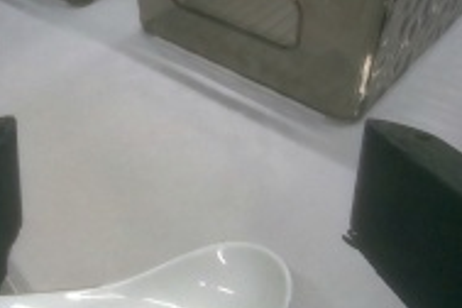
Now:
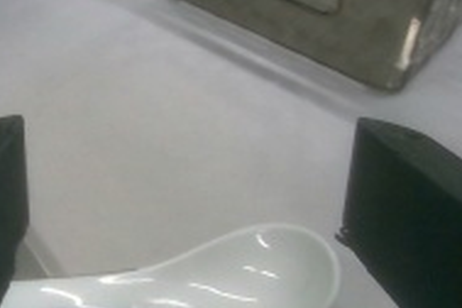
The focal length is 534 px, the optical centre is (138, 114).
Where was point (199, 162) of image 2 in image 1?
[166, 186]
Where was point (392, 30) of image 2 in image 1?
[348, 64]
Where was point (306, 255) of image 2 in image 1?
[263, 272]
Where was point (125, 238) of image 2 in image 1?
[92, 257]
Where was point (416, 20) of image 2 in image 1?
[369, 54]
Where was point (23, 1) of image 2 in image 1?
[5, 34]
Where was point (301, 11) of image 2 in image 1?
[265, 45]
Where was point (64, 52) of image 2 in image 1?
[42, 82]
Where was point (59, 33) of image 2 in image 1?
[38, 64]
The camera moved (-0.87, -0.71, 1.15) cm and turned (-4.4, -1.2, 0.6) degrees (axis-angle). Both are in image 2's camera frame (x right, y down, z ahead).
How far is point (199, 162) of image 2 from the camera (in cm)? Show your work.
Same point in image 1: (166, 186)
Lens distortion: small
Corrected for the turn = (166, 186) rotated by (4.4, 1.2, -0.6) degrees = (178, 144)
Disparity in x = 178 - 199 = -21 px
Pixels from centre = 178 - 138 = 40 px
Depth = (focal length × move right - pixels from centre × move ahead) / disparity = (534 × (-0.87) - 40 × 1.15) / (-21) = (-464.58 - 46) / (-21) = -510.58 / (-21) = 24.3 cm
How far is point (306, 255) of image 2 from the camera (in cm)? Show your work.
Same point in image 1: (263, 272)
Lens distortion: small
Corrected for the turn = (263, 272) rotated by (4.4, 1.2, -0.6) degrees = (274, 228)
Disparity in x = 274 - 306 = -32 px
Pixels from centre = 274 - 138 = 136 px
Depth = (focal length × move right - pixels from centre × move ahead) / disparity = (534 × (-0.87) - 136 × 1.15) / (-32) = (-464.58 - 156.4) / (-32) = -620.98 / (-32) = 19.4 cm
